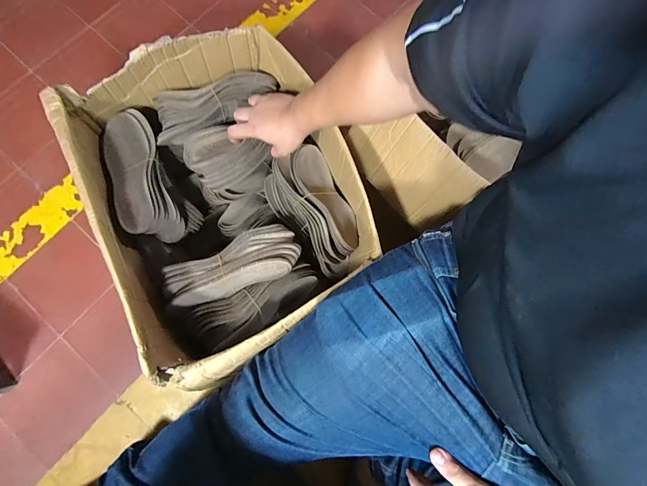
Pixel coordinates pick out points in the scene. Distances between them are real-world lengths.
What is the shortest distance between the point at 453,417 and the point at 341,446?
163 mm

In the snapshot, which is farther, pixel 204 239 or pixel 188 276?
pixel 204 239

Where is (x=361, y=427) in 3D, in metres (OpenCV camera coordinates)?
(0.050, 0.242, 0.434)

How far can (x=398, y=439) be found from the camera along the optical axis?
42.9 cm

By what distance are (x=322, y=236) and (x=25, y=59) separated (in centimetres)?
98.4

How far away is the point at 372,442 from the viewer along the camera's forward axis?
44.5 centimetres

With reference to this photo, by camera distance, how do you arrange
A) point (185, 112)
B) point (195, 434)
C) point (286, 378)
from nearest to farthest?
1. point (286, 378)
2. point (195, 434)
3. point (185, 112)

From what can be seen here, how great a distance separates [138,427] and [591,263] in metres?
0.897

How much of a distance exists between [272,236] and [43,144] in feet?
2.364

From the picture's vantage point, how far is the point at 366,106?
1.364ft

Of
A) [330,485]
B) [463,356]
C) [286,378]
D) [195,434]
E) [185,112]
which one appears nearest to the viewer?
[463,356]

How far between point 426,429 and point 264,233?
1.374 ft

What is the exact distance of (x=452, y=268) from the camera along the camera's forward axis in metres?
0.410

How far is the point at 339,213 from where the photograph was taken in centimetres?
65.5

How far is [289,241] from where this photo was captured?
0.649 metres

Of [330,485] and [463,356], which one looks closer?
[463,356]

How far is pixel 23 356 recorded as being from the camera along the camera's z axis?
0.768 m

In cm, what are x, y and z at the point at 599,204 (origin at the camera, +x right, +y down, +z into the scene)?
(12.8, -1.8, 15.4)

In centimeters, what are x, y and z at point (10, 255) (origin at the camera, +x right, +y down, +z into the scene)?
(-77.0, 3.0, 81.4)

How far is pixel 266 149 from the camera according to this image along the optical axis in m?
0.645

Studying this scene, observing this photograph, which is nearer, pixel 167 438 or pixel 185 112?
pixel 167 438

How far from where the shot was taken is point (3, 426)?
2.454 feet

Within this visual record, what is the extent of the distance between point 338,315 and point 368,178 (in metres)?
0.354
